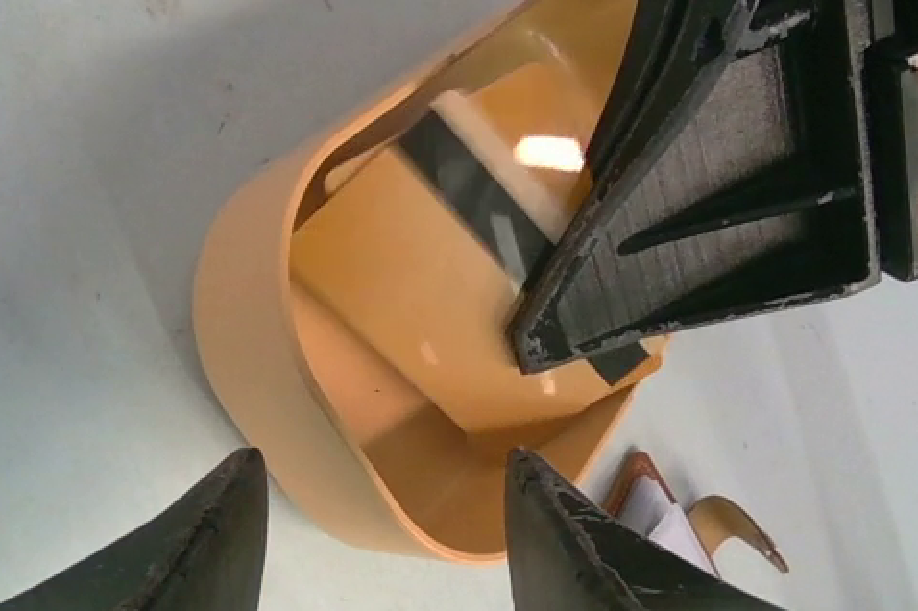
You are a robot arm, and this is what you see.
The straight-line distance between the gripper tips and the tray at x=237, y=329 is 0.041m.
